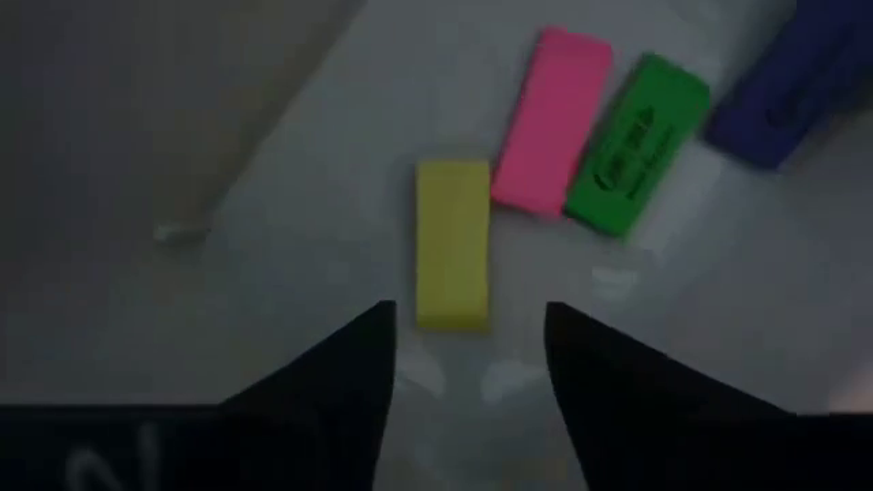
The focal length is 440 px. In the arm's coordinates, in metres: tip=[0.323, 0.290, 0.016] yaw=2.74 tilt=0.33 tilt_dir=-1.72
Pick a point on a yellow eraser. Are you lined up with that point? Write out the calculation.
Yellow eraser: pixel (453, 244)
Going straight down, the gripper lands at: (480, 315)
Error right in the picture ≈ -0.007 m
Error up in the picture ≈ 0.020 m
Picture right, in the arm's axes = (cos(yaw), sin(yaw)) = (cos(2.74), sin(2.74)) = (-0.920, 0.391)
Picture up, in the arm's axes = (-sin(yaw), cos(yaw)) = (-0.391, -0.920)
Move = error right × picture right + error up × picture up = -0.007 × (-0.920, 0.391) + 0.020 × (-0.391, -0.920) = (-0.001, -0.021) m
Target = tip + move = (0.323, 0.290) + (-0.001, -0.021) = (0.322, 0.269) m
Distance to move = √((-0.001)² + (-0.021)²) = 0.021 m
Lined up (within 0.02 m)? 0.021 ≥ 0.02, so no
